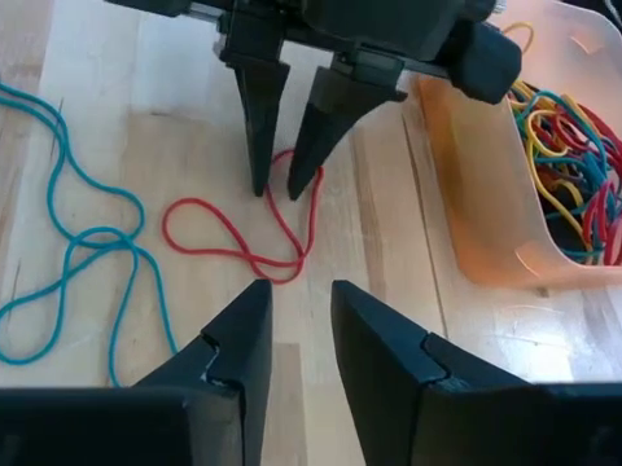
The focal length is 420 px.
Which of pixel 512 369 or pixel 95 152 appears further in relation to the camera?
pixel 512 369

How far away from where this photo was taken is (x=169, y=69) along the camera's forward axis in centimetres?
23.6

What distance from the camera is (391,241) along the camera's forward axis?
25.3cm

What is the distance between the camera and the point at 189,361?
2.44 inches

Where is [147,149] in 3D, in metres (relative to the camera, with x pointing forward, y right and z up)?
(0.214, -0.086, 0.044)

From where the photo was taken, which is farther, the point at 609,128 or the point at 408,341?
the point at 609,128

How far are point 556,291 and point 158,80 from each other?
0.28 m

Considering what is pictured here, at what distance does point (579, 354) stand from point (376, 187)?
165 mm

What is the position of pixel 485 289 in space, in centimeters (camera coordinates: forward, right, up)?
(26.7, 10.5, -3.4)

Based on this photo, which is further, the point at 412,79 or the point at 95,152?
the point at 412,79

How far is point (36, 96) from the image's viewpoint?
0.20 m

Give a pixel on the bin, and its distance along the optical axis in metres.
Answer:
[469, 194], 0.258 metres

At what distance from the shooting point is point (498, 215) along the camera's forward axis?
0.23 m

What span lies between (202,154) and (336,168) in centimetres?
8.0

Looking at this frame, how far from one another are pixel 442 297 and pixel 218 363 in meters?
0.21

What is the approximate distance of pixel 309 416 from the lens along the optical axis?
19.8cm

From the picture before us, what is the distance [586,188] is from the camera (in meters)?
0.26

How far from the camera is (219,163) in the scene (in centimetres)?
22.7
